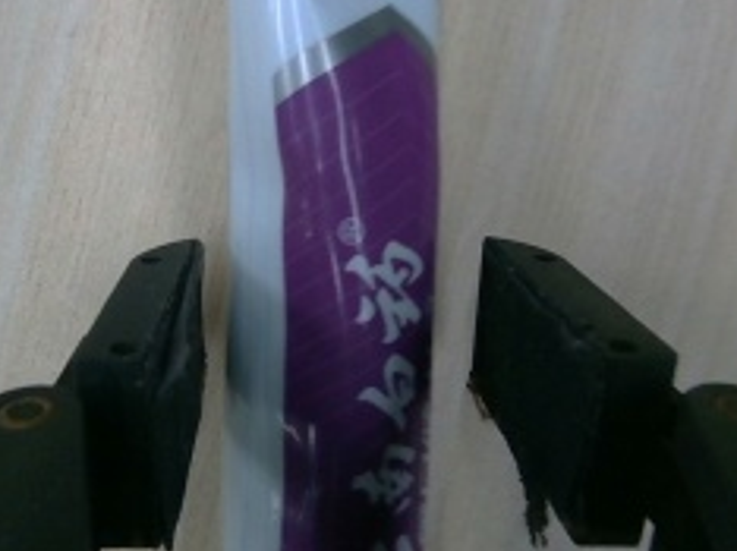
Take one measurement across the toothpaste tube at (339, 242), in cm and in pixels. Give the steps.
Real size: about 2.6 cm
Endpoints: (230, 241), (432, 243)
Size in the image = sqrt((432 - 230)^2 + (243 - 241)^2) = 202 px
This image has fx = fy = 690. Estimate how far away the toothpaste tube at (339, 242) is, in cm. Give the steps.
Depth = focal length * real size / size in the image = 690 * 2.6 / 202 = 8.9 cm
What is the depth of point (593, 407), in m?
0.069
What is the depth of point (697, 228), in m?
0.121
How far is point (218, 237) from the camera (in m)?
0.118
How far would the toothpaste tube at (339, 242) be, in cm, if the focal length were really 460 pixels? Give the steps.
Depth = focal length * real size / size in the image = 460 * 2.6 / 202 = 5.9 cm
